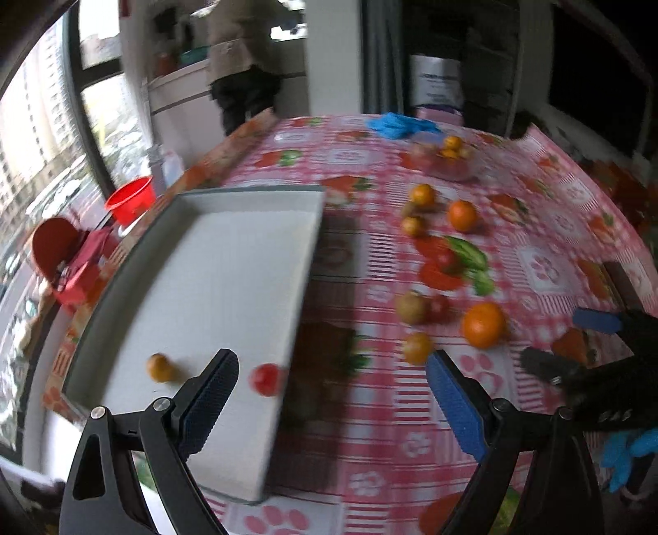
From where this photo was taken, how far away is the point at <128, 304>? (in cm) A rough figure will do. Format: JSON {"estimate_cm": 21}
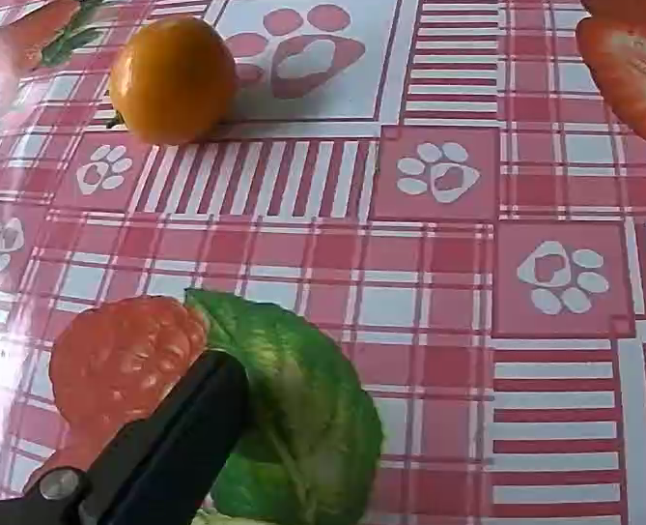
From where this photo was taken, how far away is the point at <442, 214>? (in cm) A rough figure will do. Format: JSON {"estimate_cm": 13}
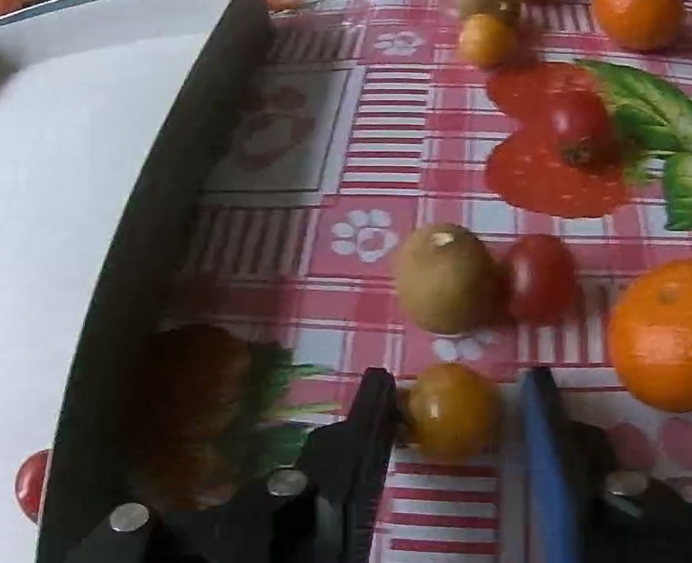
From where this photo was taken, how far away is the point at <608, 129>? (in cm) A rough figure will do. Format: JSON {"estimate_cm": 14}
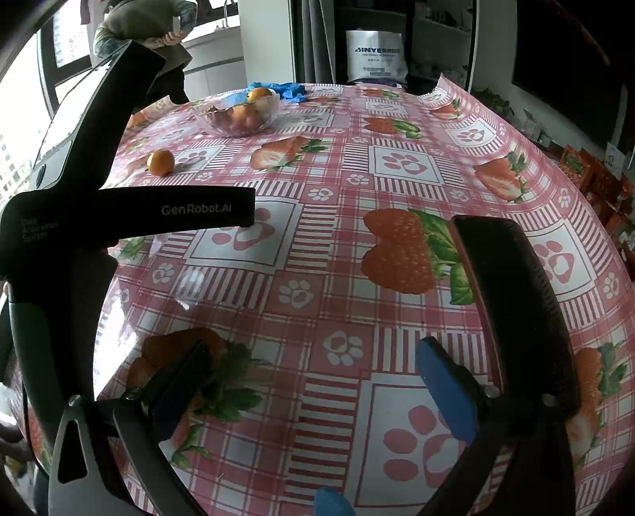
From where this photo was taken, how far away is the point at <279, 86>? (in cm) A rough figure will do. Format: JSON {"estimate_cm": 42}
